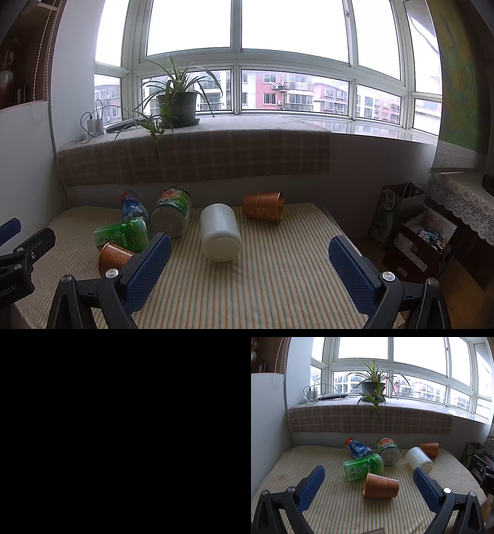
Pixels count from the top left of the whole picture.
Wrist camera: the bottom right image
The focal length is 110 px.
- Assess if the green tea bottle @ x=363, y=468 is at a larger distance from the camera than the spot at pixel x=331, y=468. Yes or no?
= no
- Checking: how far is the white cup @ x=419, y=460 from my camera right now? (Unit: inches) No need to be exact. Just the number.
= 13
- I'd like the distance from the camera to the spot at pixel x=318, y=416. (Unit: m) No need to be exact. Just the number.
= 0.47
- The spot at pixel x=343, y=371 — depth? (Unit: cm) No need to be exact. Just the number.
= 107
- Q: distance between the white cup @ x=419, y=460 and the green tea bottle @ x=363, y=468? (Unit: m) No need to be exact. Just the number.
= 0.19
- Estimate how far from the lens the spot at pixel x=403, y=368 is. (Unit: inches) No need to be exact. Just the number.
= 42
